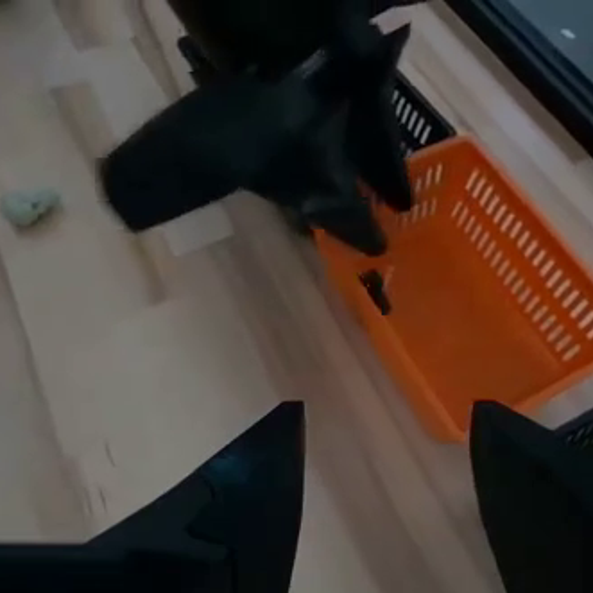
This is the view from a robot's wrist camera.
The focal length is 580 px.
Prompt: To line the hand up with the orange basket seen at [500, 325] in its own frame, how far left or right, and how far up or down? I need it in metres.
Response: 0.091 m right, 0.064 m down

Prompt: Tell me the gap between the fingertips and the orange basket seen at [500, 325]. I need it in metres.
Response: 0.253 m

